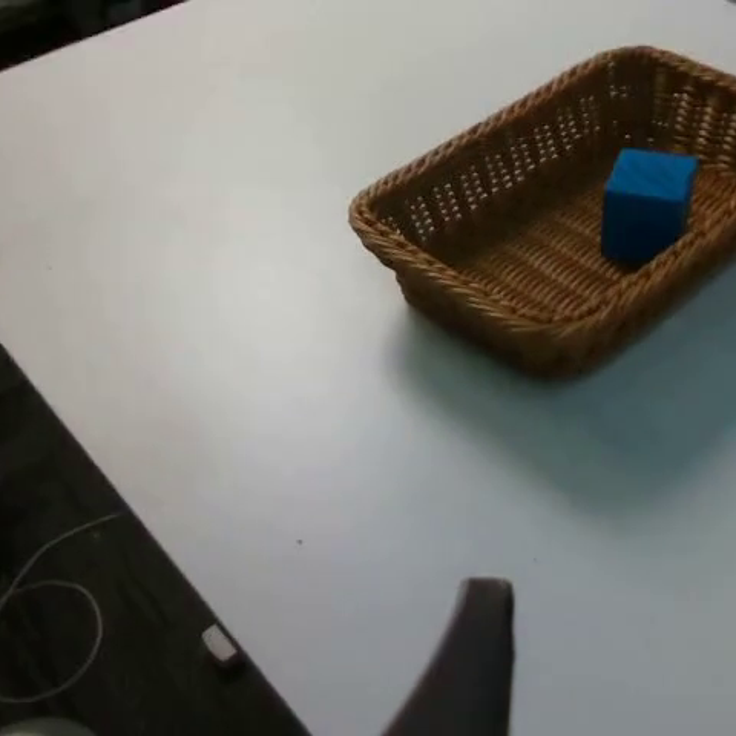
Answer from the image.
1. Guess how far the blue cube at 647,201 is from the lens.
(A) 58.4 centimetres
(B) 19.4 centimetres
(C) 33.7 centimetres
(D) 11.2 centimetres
(A)
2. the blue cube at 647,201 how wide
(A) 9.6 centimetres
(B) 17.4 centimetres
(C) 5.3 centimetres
(C)
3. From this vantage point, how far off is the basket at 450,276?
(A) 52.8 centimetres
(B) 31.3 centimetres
(A)
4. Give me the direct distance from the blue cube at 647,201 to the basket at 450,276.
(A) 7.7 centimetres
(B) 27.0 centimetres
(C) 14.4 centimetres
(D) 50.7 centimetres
(C)
